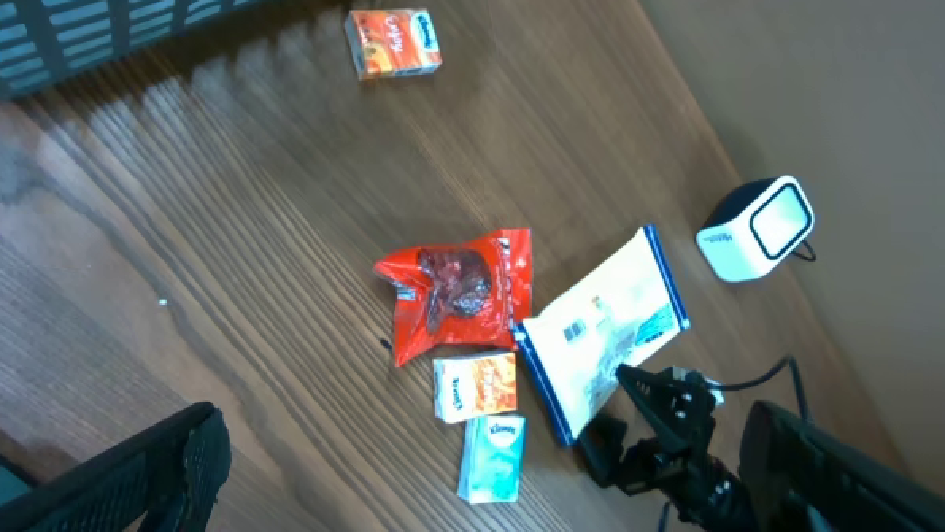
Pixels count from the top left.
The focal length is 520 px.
Pointing the TCP at the orange tissue pack at (391, 34) means moving it in the image up.
Horizontally, the barcode at (577, 327) is offset from the gripper to the right.
From the fingertips, the distance to the red snack bag at (464, 285) comes to 33.1 cm.
Projected onto the approach axis, the distance from the fingertips to the orange tissue pack at (391, 34) comes to 40.0 cm.
The along-axis distance from the fingertips to the barcode at (577, 327) works out to 36.9 cm.
Horizontally, the orange tissue pack at (391, 34) is offset from the gripper to the left.
